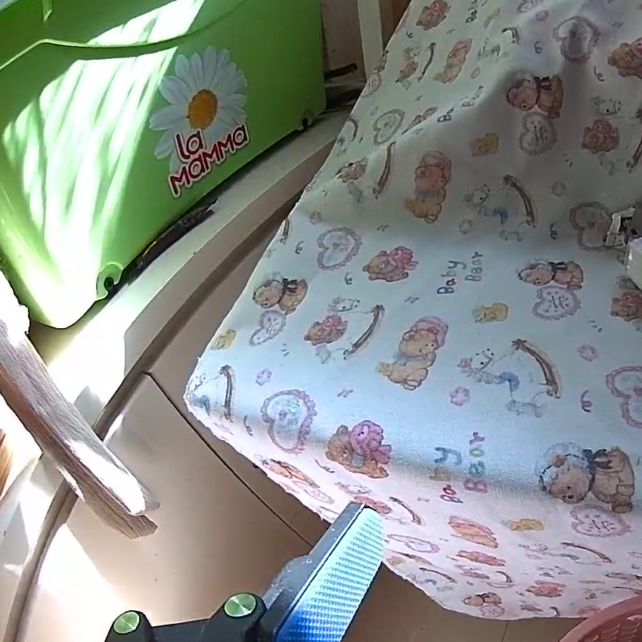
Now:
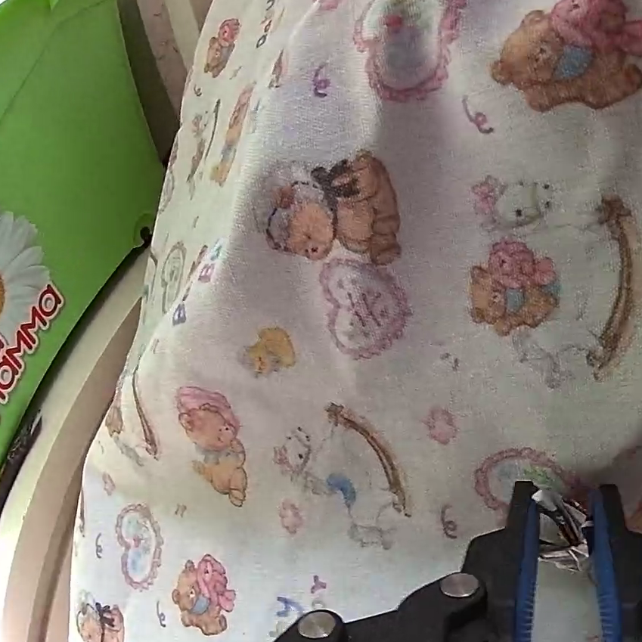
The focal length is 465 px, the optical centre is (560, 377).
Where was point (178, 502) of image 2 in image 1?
[381, 223]
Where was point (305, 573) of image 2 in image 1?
[470, 251]
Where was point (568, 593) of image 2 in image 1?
[607, 262]
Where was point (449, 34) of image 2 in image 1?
[593, 43]
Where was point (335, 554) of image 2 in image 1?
[489, 243]
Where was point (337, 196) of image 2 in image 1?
[542, 88]
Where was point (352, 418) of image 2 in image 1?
[515, 182]
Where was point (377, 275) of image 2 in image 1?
[548, 122]
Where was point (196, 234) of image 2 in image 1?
[420, 103]
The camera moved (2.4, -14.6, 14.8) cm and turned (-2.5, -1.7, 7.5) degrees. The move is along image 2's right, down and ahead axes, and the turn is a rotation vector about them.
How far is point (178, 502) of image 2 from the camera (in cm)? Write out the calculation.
Same point in image 1: (381, 223)
Lens distortion: too large to triangulate
Depth by eye ≈ 12.9 cm
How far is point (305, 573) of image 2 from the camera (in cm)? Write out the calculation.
Same point in image 1: (470, 251)
Lens distortion: too large to triangulate
Depth by eye ≈ 12.5 cm
